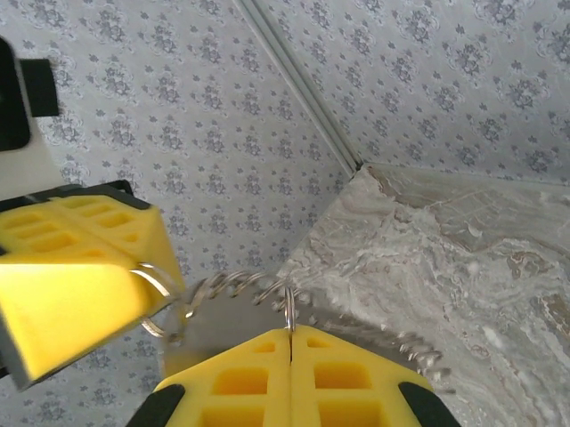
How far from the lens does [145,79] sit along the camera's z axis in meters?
0.619

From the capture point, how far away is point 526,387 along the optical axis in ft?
1.308

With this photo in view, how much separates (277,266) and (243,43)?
1.673 ft

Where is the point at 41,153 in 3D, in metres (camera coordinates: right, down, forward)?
(-0.103, -0.025, 0.145)

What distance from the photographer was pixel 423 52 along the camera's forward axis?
53.0 cm

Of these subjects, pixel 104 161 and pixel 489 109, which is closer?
pixel 489 109

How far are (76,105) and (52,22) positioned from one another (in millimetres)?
123

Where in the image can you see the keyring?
(289, 308)

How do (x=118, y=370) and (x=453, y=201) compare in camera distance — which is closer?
(x=453, y=201)

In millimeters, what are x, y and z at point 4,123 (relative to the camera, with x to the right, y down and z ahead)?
(-106, -34, 129)

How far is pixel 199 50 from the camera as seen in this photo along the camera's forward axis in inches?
26.01

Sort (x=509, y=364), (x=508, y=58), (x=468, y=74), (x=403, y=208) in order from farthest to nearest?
1. (x=403, y=208)
2. (x=468, y=74)
3. (x=508, y=58)
4. (x=509, y=364)

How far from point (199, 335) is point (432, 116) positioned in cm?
63.4

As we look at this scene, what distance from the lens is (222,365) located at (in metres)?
0.072

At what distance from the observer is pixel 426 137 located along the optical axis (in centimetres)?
67.5

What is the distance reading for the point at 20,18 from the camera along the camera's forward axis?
1.680 feet

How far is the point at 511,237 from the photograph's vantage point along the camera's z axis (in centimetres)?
52.6
